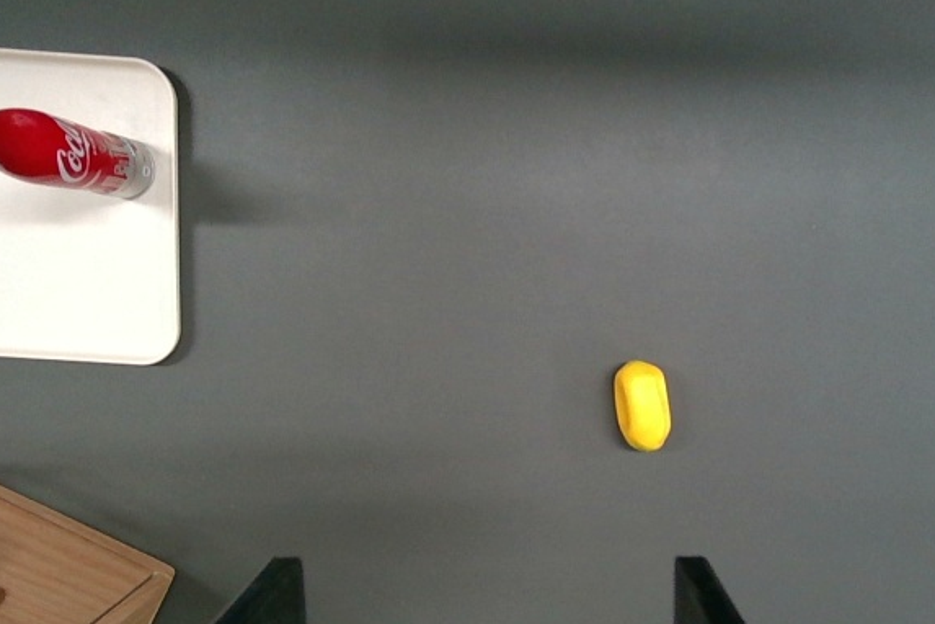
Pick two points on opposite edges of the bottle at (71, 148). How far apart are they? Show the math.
Physical size ≈ 4.8 cm
Opposite edges: (64, 187), (76, 124)
Apparent size = √((76 − 64)² + (187 − 124)²) = 64 px
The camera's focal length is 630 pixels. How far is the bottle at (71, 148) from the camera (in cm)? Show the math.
Distance from the camera = focal length × physical size ÷ apparent size = 630 × 4.8 ÷ 64 = 47.2 cm
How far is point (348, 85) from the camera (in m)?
0.544
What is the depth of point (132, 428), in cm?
58.4
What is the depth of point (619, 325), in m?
0.577
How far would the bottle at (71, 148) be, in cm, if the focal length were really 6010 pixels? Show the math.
Distance from the camera = focal length × physical size ÷ apparent size = 6010 × 4.8 ÷ 64 = 450.8 cm
